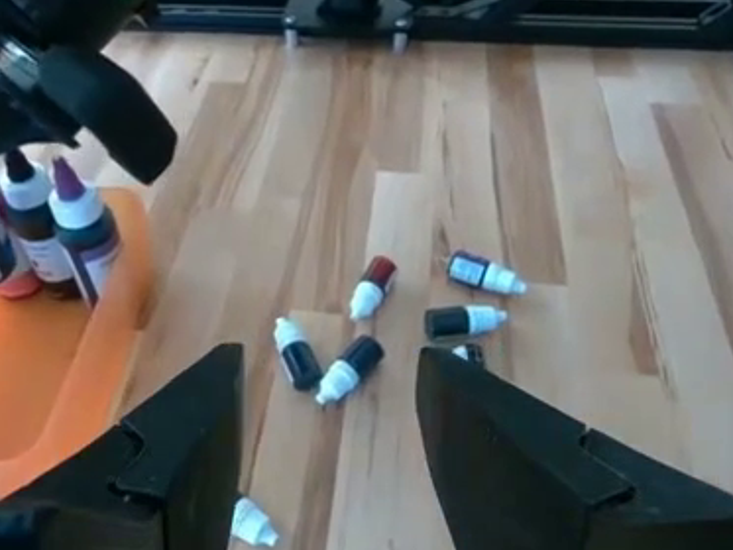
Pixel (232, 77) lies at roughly 59.1 centimetres from the camera.
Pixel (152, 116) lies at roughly 24.8 centimetres from the camera.
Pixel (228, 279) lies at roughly 42.7 centimetres from the camera.
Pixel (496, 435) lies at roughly 8.0 centimetres from the camera.
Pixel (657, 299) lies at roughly 43.2 centimetres from the camera.
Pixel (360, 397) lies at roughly 37.3 centimetres from the camera.
